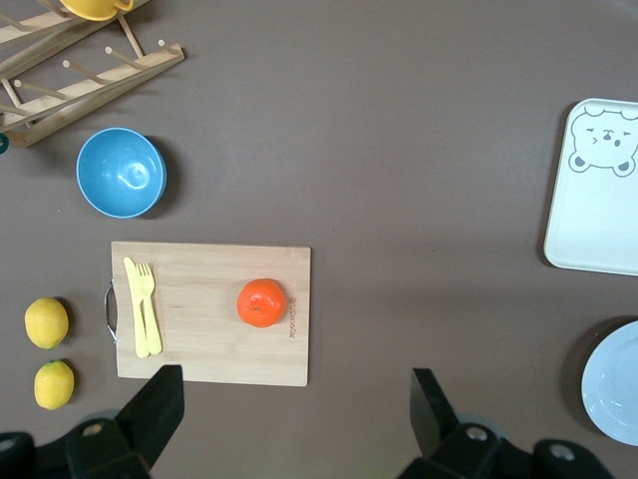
Q: From this vantage point, how far off is the orange near 262,302? Use a full sentence.
A: From the lens, the orange near 262,302 is about 22.8 inches away.
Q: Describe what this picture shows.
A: A top-down view of a tabletop with kitchen items and fruit, including a bowl, a cutting board, cutlery, a wooden rack, a tray and a plate, with black robot gripper parts at the bottom edge.
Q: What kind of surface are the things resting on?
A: They are resting on a plain grey-brown surface.
Q: Range to pixel 391,90? Use a full sentence.
A: From the viewpoint of this photo, pixel 391,90 is 23.6 inches away.
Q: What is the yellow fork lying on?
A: The yellow fork is lying on the wooden cutting board.
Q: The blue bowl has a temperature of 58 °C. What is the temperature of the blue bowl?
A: The blue bowl's temperature is 58 °C.
Q: From the orange near 262,302, how far is pixel 285,328? Use a full sentence.
A: Measured in 3D, the distance from the orange near 262,302 to pixel 285,328 is 3.5 inches.
Q: If you measured straight from the pale lavender plate near 618,384 to pixel 327,462 with a ruler, what would you get? Use a full sentence.
A: From the pale lavender plate near 618,384 to pixel 327,462 it is 20.1 inches.
